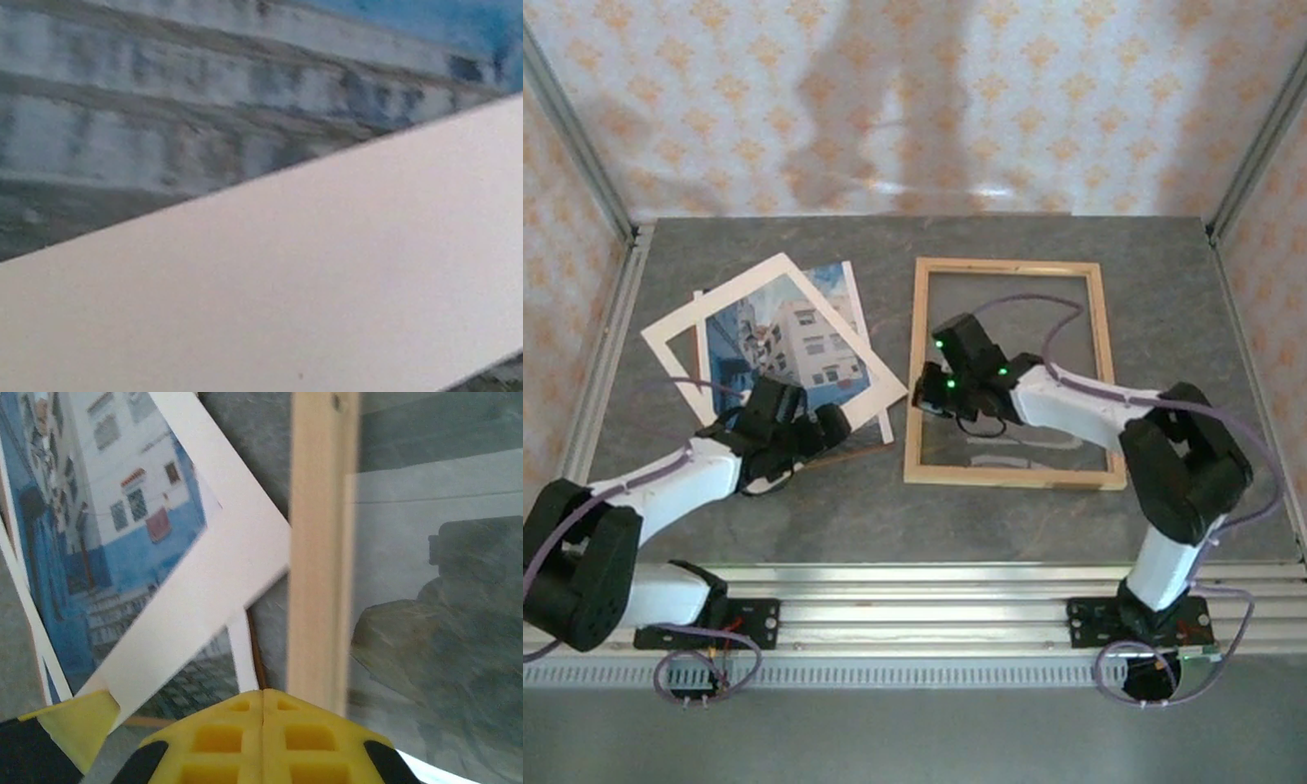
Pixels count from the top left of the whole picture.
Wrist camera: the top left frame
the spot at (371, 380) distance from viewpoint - 11.8 cm.
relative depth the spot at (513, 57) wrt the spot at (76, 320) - 3.6 cm.
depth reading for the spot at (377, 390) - 11.9 cm.
